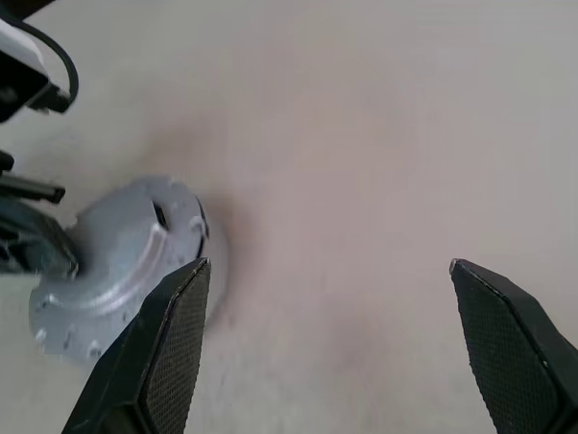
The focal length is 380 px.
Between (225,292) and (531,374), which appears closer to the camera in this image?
(531,374)

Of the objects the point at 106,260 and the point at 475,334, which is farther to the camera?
the point at 106,260

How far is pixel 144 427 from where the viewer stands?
0.061m

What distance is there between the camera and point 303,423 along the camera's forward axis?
157 millimetres

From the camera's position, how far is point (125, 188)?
18.4 cm

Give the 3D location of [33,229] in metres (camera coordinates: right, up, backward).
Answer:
(-0.098, -0.005, -0.144)

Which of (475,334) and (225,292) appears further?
(225,292)

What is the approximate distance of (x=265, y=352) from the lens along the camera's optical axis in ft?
0.581

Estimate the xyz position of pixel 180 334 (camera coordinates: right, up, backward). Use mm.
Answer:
(-22, -24, -78)

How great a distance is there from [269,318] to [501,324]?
0.404 ft

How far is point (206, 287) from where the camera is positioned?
101 millimetres

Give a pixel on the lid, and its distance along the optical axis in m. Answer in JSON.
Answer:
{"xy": [122, 259], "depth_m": 0.157}

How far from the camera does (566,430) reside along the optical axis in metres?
0.061

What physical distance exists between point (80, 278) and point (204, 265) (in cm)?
8.9

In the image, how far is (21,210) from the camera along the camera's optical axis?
145mm

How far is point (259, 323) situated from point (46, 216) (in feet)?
0.342

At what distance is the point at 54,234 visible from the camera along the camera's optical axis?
0.151 m

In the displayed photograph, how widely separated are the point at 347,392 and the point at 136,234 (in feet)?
0.361
